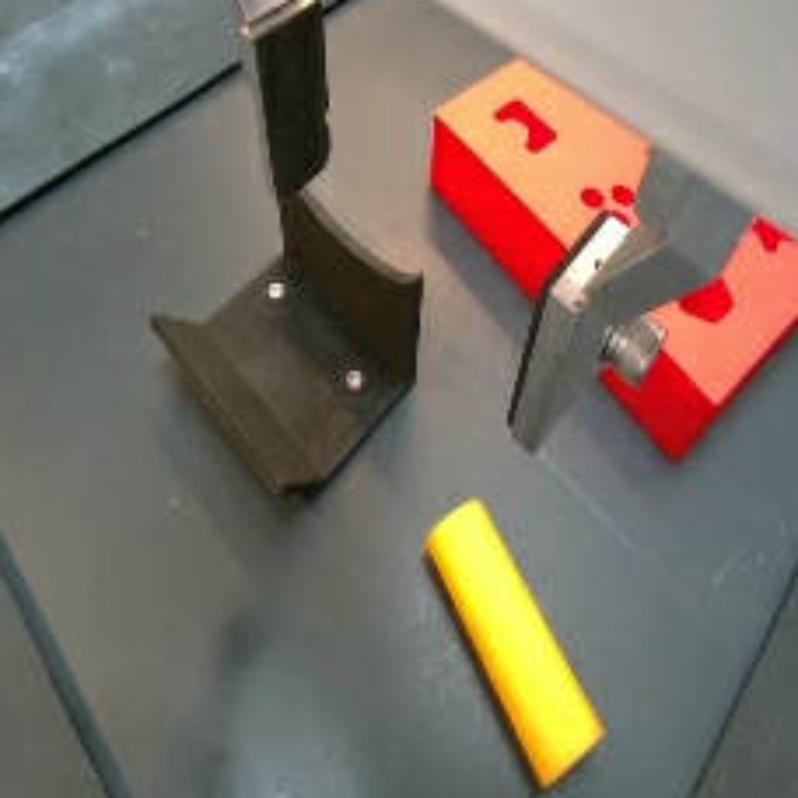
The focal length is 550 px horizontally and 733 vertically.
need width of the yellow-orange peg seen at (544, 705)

3.3 cm

